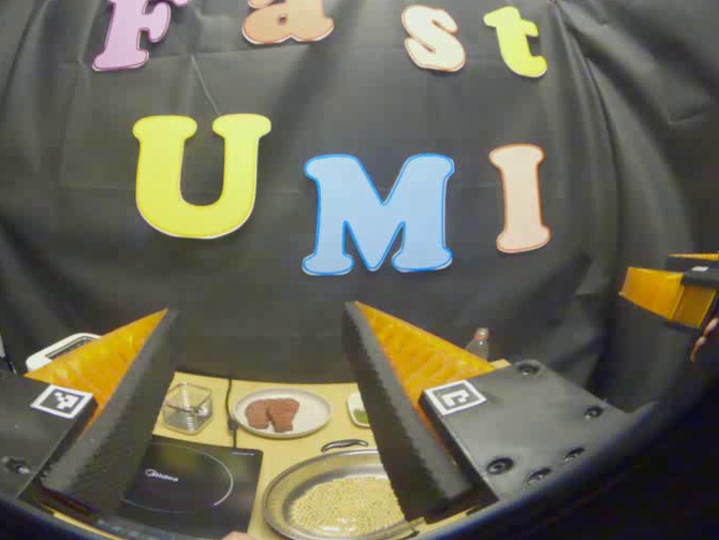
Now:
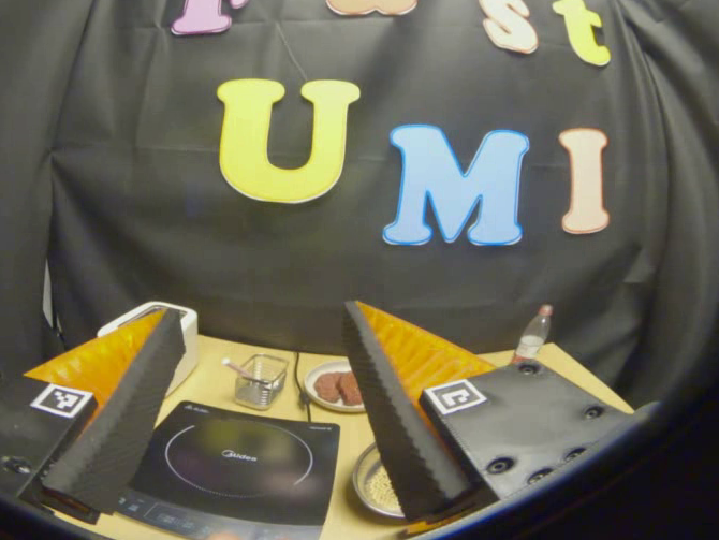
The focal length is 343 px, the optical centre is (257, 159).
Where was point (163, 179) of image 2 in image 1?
[84, 216]
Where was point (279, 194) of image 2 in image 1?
[194, 230]
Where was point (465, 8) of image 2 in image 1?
[386, 28]
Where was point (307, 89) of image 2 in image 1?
[218, 124]
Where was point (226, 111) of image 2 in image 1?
[141, 148]
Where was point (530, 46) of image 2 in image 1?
[456, 63]
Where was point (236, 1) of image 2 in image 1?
[154, 34]
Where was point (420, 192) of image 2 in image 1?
[338, 223]
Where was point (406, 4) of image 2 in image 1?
[322, 29]
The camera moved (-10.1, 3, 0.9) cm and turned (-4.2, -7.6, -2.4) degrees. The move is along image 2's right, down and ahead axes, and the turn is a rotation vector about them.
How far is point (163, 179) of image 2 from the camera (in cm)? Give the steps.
Same point in image 1: (84, 216)
Lens distortion: too large to triangulate
Depth: about 84.8 cm
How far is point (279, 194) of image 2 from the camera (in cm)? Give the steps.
Same point in image 1: (194, 230)
Lens distortion: too large to triangulate
Depth: about 80.1 cm
